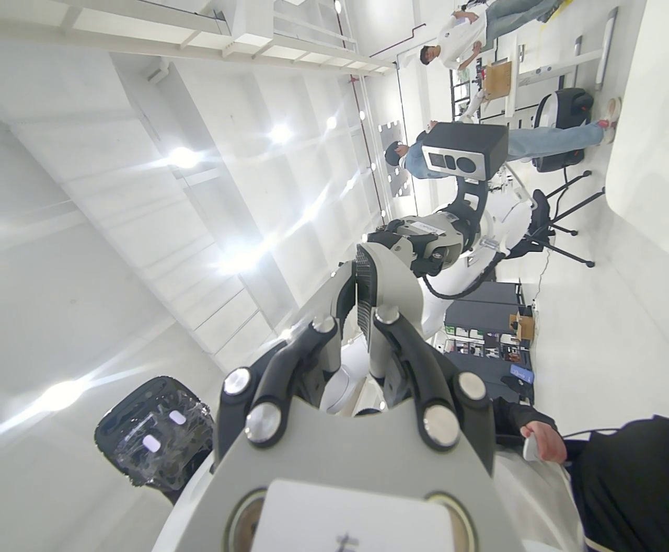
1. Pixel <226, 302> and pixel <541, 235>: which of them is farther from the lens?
Pixel <226, 302>.
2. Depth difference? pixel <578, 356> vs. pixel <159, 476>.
Roughly 1.9 meters.
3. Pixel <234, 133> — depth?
Roughly 3.2 meters.
